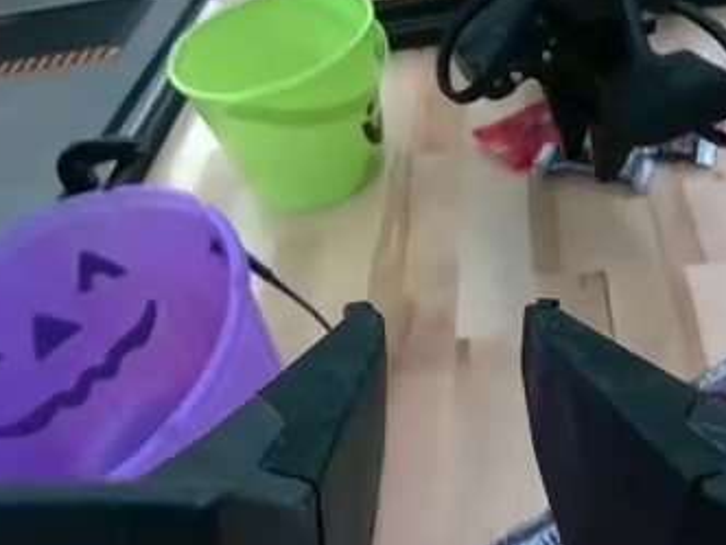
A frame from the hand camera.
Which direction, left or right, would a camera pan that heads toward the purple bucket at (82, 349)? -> left
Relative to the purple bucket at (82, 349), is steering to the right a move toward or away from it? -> away from
